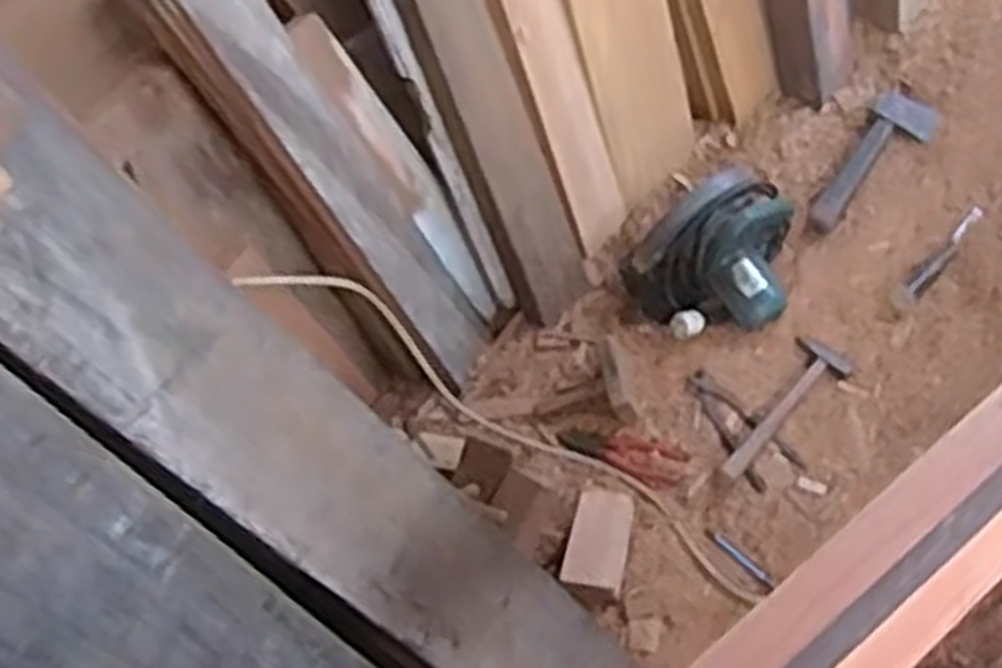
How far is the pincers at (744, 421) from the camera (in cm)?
165.6
